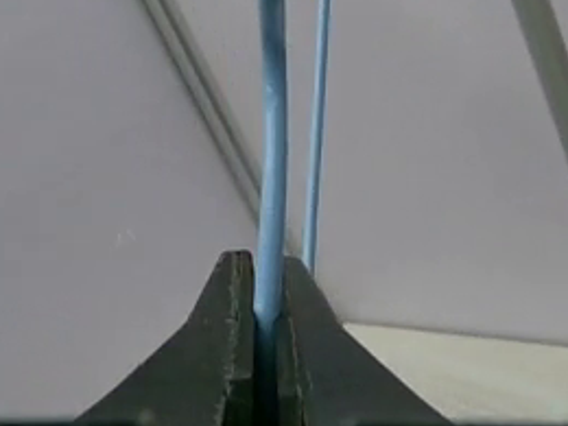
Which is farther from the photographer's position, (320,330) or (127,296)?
(127,296)

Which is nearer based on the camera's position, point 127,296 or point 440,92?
point 440,92

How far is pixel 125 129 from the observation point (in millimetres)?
1007

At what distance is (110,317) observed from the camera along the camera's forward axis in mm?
993

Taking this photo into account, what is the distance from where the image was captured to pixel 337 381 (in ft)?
0.302

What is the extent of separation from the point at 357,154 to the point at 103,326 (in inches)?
13.77

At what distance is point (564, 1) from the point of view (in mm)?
694

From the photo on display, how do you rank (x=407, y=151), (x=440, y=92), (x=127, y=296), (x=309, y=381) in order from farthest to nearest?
(x=127, y=296)
(x=407, y=151)
(x=440, y=92)
(x=309, y=381)

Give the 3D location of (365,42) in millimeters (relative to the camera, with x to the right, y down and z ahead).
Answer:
(83, -173, 859)

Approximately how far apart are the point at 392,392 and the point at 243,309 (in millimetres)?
33

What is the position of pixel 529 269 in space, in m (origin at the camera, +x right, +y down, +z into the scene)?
(0.257, 0.059, 0.901)

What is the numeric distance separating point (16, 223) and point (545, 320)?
1.897 ft

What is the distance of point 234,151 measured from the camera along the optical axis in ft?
3.591

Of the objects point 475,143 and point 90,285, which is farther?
point 90,285

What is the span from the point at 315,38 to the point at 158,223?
0.305 meters

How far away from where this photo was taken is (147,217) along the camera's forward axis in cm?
102.7

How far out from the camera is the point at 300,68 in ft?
3.074

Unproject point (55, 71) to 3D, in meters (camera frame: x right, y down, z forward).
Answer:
(-0.256, -0.160, 0.950)

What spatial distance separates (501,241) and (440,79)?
19.2cm

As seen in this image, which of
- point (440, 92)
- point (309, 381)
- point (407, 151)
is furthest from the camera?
point (407, 151)

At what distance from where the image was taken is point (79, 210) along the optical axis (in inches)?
38.11

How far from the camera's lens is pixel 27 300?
0.927 m

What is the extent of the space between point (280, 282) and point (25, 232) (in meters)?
0.846
